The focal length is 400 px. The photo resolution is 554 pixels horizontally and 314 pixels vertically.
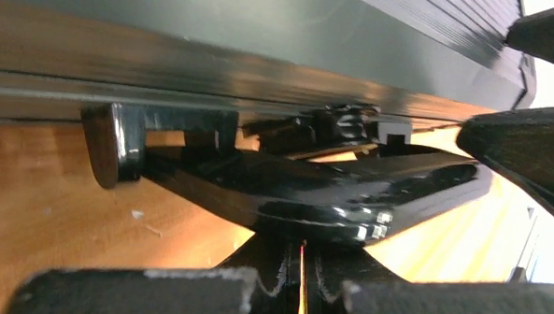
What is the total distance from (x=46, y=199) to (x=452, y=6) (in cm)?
14.2

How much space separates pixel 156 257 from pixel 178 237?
0.036 ft

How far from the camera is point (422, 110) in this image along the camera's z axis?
0.156 m

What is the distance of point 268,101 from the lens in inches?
4.25

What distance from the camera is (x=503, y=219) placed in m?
0.517

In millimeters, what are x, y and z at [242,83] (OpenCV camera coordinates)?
(-7, -15, 85)

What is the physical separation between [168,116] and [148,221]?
0.062 meters

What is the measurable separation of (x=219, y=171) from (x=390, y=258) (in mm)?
210

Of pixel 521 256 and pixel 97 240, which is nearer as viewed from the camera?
pixel 97 240

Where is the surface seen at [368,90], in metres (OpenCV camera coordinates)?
(0.024, -0.017, 0.103)

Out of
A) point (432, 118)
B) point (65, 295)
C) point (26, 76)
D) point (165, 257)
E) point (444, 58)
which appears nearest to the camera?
point (65, 295)

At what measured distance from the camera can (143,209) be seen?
0.147 m

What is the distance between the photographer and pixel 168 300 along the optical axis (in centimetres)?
3.4

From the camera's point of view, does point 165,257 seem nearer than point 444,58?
No

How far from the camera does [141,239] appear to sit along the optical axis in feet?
0.477

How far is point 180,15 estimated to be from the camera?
0.053 metres

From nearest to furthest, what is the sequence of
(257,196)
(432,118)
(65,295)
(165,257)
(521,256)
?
(65,295)
(257,196)
(165,257)
(432,118)
(521,256)

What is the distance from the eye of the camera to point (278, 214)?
0.087 metres

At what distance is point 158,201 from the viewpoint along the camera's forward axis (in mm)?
152

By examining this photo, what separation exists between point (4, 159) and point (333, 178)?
9.3 cm

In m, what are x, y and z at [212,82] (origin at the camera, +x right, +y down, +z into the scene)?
(-0.013, -0.015, 0.081)

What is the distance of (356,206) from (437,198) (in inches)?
1.43
